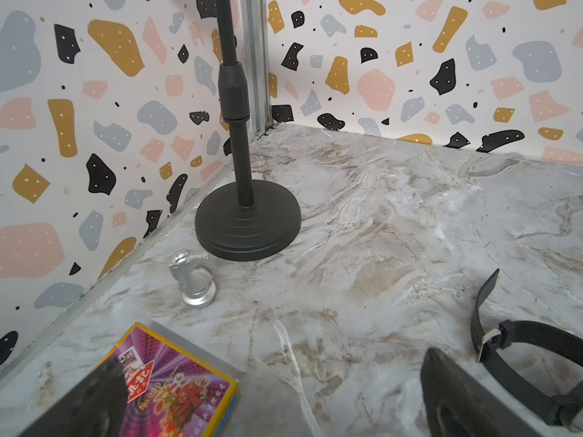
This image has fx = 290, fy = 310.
Operator question: is the black watch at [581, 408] to the gripper's left in this view? no
In the image, to point at the black watch, up or down for the end effector? down
tcp to the black watch along the approach axis, how far
Round it. 0.03 metres
